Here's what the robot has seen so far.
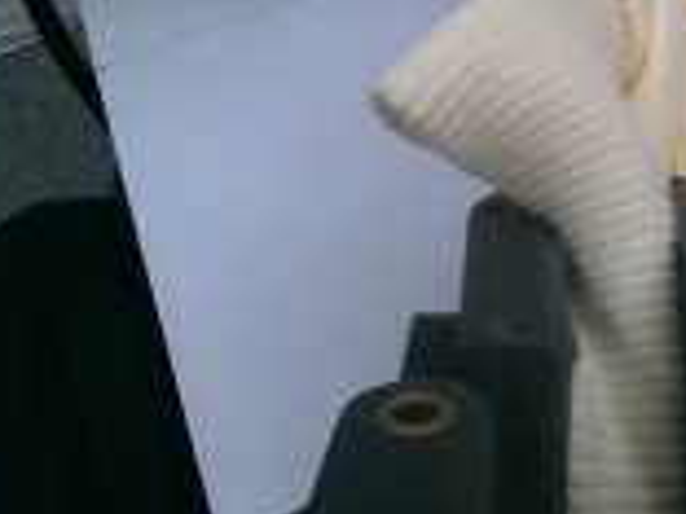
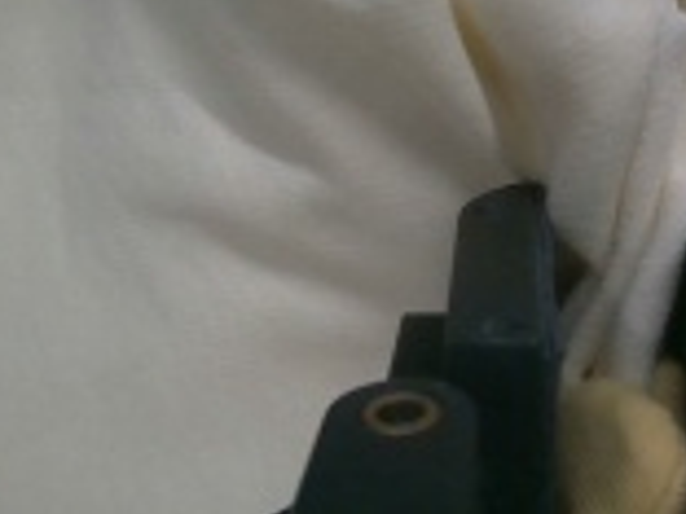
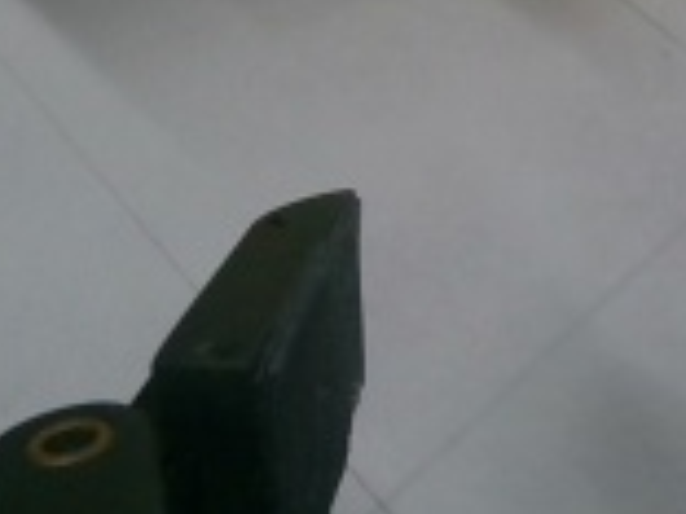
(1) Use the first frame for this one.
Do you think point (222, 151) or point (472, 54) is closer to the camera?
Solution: In the depth comparison of point (222, 151) and point (472, 54), the closer one is point (472, 54).
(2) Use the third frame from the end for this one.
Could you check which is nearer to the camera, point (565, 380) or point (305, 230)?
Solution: Between point (565, 380) and point (305, 230), the one closer to the camera is point (565, 380).
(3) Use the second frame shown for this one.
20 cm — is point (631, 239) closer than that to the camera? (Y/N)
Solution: Y.
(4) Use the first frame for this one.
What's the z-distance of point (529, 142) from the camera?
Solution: The distance between the camera and point (529, 142) comes out to 9.4 cm.
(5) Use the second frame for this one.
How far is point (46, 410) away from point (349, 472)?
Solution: The 3D distance between point (46, 410) and point (349, 472) comes to 9.1 cm.
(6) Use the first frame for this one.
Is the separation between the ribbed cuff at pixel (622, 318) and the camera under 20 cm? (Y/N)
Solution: Y.
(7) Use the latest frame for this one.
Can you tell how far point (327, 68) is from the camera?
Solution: Measured from the camera, point (327, 68) is 17.6 cm away.
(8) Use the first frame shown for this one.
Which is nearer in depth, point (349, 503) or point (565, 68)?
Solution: In the comparison between point (349, 503) and point (565, 68), the closer to the camera is point (349, 503).
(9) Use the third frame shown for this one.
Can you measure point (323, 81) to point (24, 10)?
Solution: The straight-line distance between point (323, 81) and point (24, 10) is 6.3 cm.
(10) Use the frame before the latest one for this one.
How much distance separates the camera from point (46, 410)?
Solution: The distance between the camera and point (46, 410) comes out to 14.4 cm.
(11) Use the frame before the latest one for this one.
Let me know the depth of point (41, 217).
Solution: The range from the camera to point (41, 217) is 14.8 cm.
